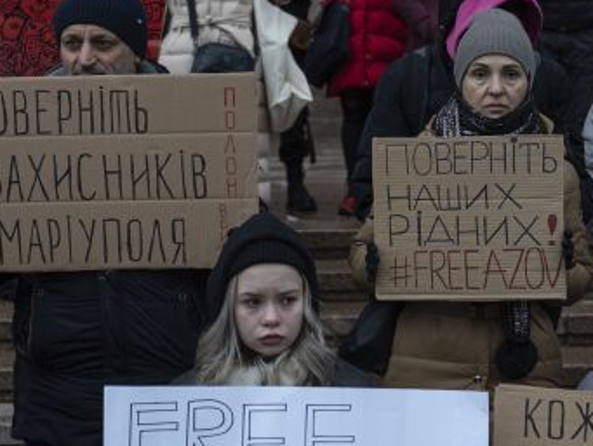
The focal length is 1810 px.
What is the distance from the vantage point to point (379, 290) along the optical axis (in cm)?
448

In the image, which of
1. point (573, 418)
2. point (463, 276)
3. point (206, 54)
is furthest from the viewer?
point (206, 54)

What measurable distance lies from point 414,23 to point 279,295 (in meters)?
4.48

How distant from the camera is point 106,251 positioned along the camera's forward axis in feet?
15.0

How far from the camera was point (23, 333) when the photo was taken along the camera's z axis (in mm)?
4692

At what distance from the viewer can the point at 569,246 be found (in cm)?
452

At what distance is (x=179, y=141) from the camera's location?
460 cm

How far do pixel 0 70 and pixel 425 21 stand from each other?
9.43 feet

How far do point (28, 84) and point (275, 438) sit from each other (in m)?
1.40

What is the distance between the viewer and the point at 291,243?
3.85m

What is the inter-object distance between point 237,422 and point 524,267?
3.66ft

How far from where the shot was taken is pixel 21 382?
4666mm

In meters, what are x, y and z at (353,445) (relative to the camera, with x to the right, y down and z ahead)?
(0.11, 0.43, 3.57)

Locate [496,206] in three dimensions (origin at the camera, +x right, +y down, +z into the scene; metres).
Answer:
(0.50, -0.04, 4.47)

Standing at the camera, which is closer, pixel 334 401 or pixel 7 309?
pixel 334 401

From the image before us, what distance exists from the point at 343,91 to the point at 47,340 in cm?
420

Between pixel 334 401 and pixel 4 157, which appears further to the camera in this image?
pixel 4 157

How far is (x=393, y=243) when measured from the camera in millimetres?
4484

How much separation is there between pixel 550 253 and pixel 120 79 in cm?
116

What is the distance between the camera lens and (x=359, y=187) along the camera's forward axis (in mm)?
4998

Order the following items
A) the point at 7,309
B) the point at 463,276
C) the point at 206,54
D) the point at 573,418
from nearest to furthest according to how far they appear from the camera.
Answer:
the point at 573,418
the point at 463,276
the point at 206,54
the point at 7,309

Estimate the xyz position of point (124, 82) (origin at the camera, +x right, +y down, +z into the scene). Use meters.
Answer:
(-0.43, -0.35, 4.58)
